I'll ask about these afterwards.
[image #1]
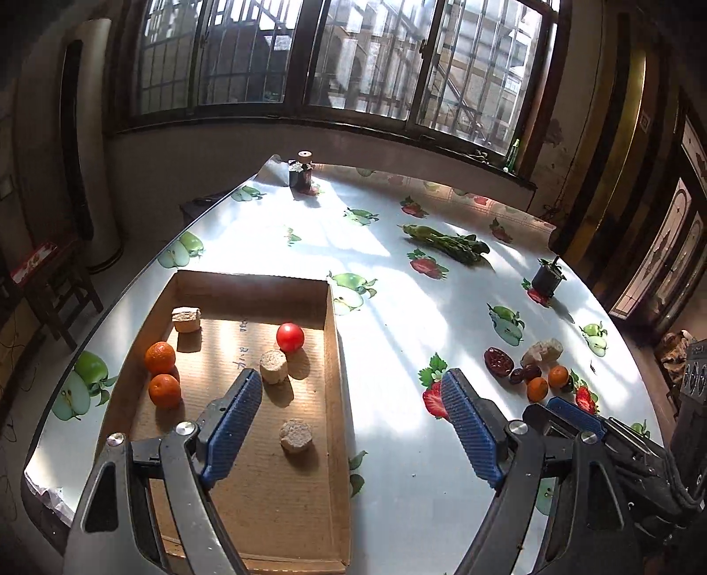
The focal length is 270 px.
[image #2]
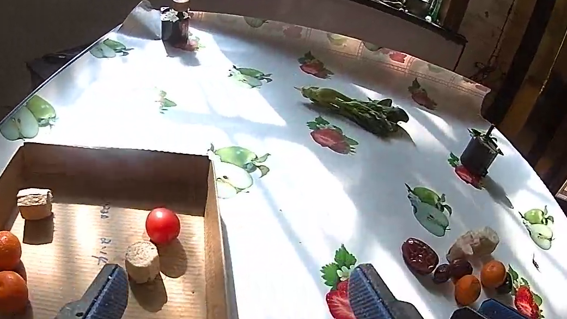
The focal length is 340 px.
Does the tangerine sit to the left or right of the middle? Left.
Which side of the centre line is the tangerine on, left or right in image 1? Left.
